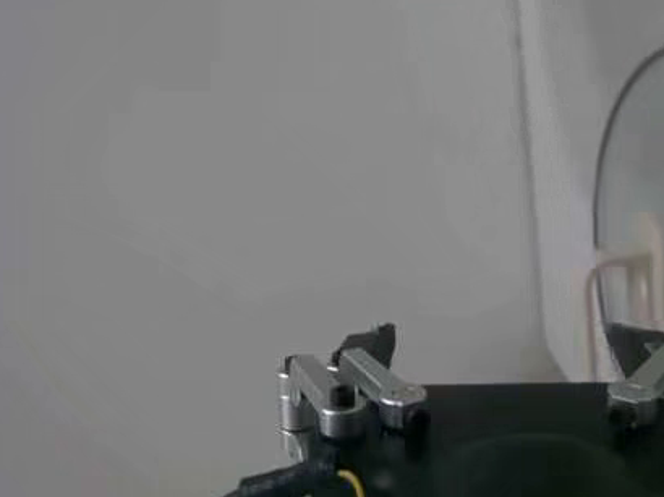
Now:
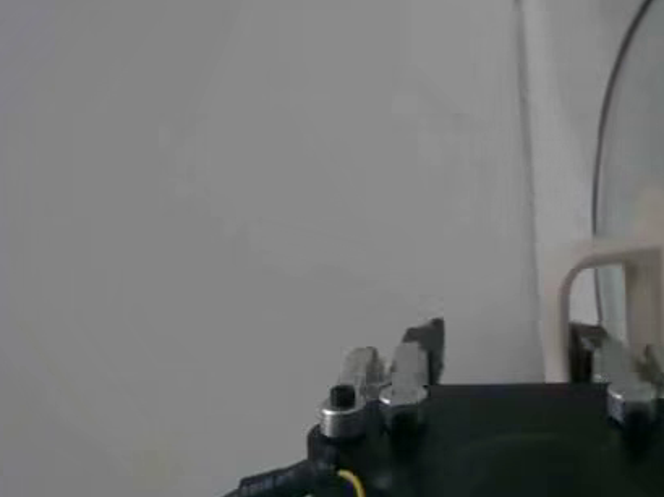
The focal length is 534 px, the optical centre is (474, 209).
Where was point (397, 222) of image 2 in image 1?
[419, 235]
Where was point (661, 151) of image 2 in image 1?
[648, 181]
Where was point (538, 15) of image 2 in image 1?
[540, 61]
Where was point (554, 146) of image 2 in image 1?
[556, 169]
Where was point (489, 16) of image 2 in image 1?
[496, 58]
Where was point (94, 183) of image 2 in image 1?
[155, 207]
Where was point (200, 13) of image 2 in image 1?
[249, 60]
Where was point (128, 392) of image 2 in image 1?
[181, 392]
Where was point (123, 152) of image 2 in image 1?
[181, 180]
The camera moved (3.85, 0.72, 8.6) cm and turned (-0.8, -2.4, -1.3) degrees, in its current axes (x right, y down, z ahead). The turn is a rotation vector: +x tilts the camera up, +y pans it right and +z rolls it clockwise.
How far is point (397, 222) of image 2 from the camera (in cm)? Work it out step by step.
Same point in image 1: (419, 235)
Lens distortion: small
With the camera's turn undone = (419, 235) rotated by (0.8, 2.4, 1.3) degrees = (441, 226)
Disparity in x = 441 - 397 = 44 px
Pixels from centre = 441 - 474 = -33 px
Depth = (focal length · move right - pixels from centre · move ahead) / disparity = (534 · 3.85 - (-33) · 8.6) / 44 = (2055.9 - (-283.8)) / 44 = 2339.7 / 44 = 53.2 cm
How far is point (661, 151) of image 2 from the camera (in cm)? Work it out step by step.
Same point in image 1: (648, 181)
Lens distortion: small
With the camera's turn undone = (648, 181) rotated by (0.8, 2.4, 1.3) degrees = (674, 177)
Disparity in y = 177 - 151 = 26 px
Pixels from centre = 177 - 209 = -32 px
Depth = (focal length · move down - pixels from centre · move ahead) / disparity = (534 · 0.72 - (-32) · 8.6) / 26 = (384.48 - (-275.2)) / 26 = 659.68 / 26 = 25.4 cm
